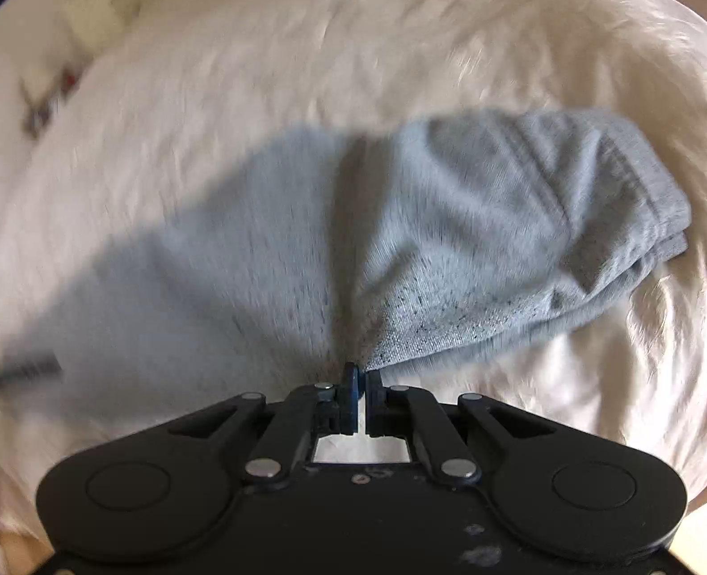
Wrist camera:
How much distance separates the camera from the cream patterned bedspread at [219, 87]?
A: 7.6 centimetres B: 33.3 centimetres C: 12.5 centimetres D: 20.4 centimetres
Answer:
B
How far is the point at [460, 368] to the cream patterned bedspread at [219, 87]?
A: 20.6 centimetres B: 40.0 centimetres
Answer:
B
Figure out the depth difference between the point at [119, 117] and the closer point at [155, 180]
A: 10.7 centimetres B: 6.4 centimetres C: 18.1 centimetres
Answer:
A
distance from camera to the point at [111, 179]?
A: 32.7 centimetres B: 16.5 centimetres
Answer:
A
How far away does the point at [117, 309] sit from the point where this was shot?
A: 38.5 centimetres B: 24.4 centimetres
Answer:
B
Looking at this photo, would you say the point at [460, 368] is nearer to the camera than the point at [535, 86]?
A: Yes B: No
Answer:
A
